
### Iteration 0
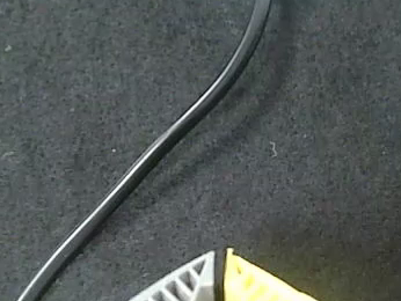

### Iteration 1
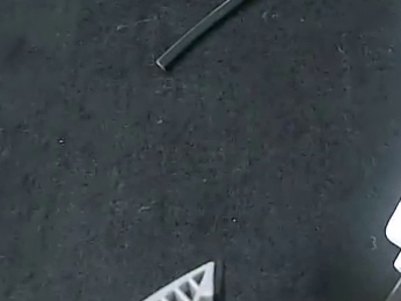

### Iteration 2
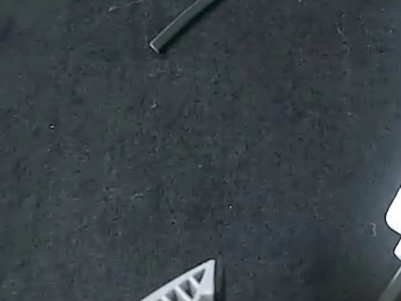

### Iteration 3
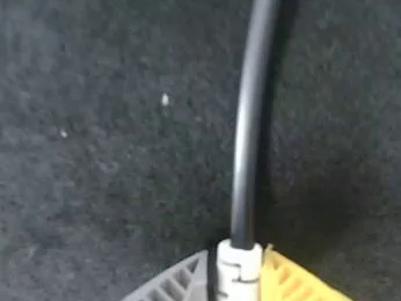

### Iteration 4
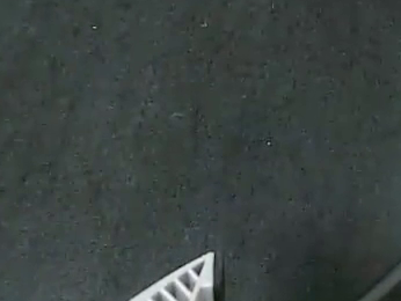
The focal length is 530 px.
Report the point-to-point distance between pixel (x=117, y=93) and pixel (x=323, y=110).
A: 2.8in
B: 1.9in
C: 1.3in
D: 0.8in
A
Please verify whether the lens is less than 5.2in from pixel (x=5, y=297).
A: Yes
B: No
B
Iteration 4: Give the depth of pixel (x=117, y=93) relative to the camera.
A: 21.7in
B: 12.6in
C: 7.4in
C
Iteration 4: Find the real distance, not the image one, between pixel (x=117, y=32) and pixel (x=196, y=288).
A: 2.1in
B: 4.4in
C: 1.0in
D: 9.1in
B
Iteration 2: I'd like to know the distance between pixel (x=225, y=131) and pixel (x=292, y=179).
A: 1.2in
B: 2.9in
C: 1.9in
A
